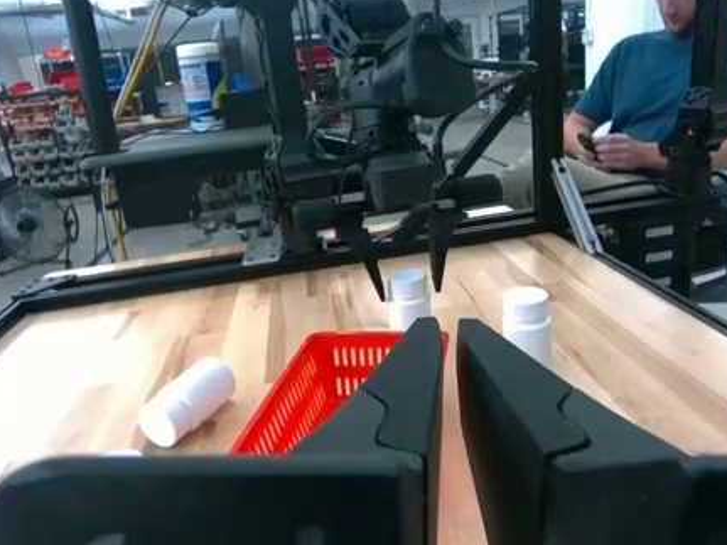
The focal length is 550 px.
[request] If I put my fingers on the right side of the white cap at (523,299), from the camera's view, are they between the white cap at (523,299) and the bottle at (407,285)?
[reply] No
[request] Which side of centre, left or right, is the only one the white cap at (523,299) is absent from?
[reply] Left
